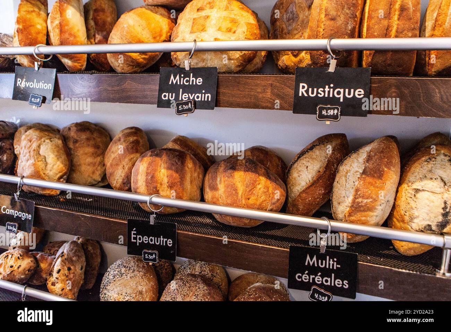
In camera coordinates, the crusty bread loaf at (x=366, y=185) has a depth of 86.5 cm.
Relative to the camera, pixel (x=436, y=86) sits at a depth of 74.1 cm.
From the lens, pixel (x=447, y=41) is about 71.8 cm away.
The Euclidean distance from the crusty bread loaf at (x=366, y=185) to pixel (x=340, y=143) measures 17.9 cm.
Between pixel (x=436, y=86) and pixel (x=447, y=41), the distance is 7.5 cm.
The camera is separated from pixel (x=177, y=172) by 103.7 cm.
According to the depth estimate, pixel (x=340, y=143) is 101.6 cm from the camera.
